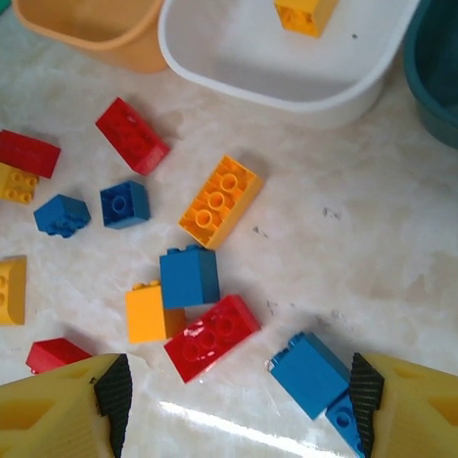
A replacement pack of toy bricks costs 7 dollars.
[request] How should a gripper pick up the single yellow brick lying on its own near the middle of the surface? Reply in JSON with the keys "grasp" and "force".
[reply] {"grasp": "close the jaws on its two long sides", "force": "gentle but firm"}
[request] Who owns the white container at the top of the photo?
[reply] The photo can't show who owns the white container.
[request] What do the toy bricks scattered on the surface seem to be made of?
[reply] Hard plastic
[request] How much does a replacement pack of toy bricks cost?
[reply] 7 dollars
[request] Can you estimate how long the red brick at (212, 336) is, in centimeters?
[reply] 6.6 cm
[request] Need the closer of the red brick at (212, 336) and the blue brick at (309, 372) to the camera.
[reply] the blue brick
